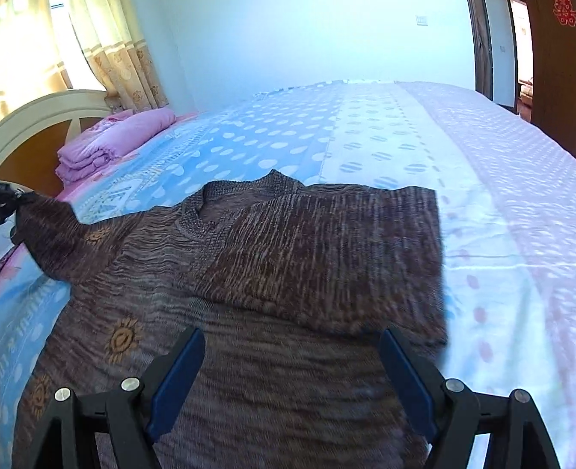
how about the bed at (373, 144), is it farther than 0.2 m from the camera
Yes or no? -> Yes.
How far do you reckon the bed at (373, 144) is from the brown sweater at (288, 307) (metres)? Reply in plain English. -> The segment joining the bed at (373, 144) and the brown sweater at (288, 307) has a length of 0.316 m.
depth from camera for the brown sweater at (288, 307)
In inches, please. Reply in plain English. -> Measured from the camera, the brown sweater at (288, 307) is 7.1 in away.
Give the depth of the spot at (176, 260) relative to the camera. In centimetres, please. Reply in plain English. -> The spot at (176, 260) appears at a camera distance of 25.7 cm.
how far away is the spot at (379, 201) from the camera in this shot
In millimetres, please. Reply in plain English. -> Looking through the camera, the spot at (379, 201) is about 245 mm away.
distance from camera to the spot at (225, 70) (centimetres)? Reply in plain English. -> Seen from the camera, the spot at (225, 70) lies at a depth of 191.7 cm.
